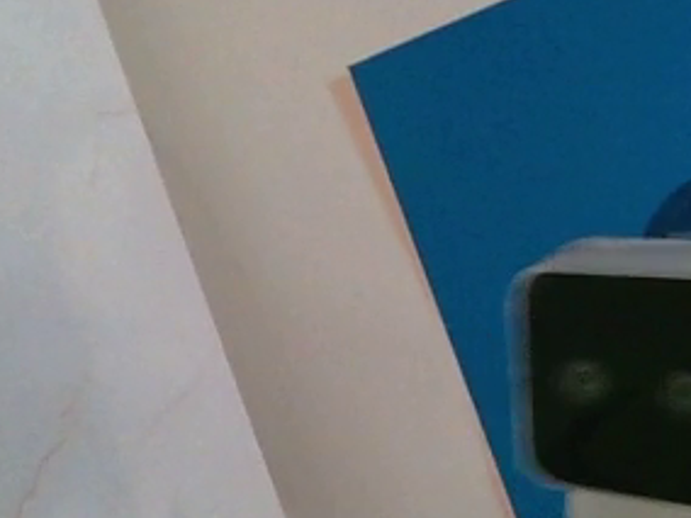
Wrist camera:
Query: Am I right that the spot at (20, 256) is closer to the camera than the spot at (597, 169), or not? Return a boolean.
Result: true
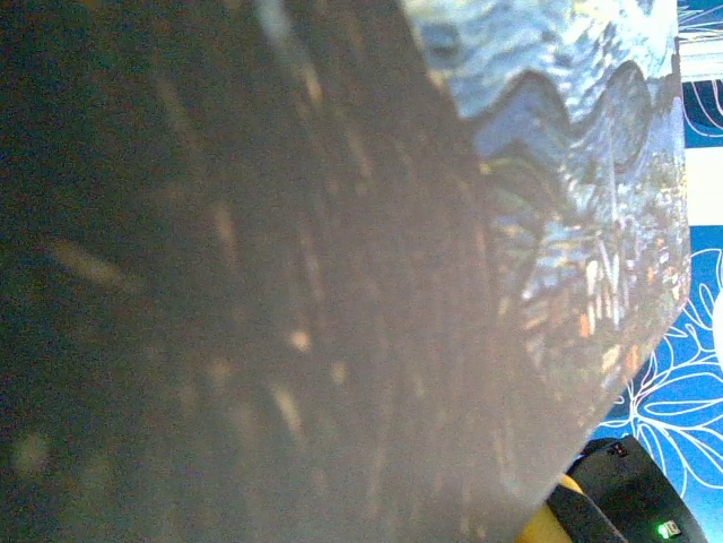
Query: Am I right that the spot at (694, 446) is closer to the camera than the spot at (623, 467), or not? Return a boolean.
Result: false
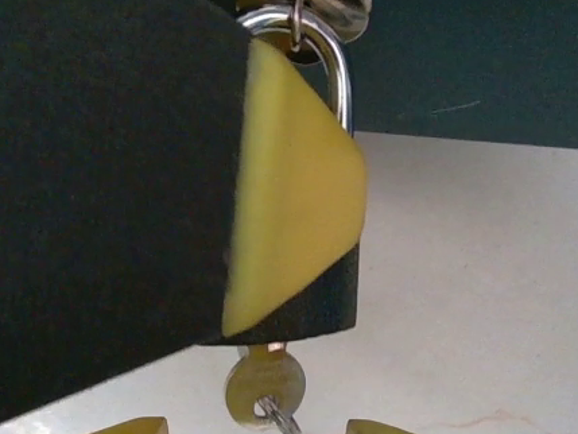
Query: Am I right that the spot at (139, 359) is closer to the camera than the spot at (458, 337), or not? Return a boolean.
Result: true
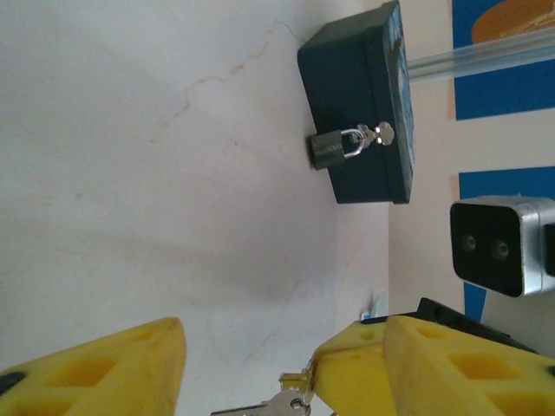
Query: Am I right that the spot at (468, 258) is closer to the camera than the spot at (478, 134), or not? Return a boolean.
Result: true
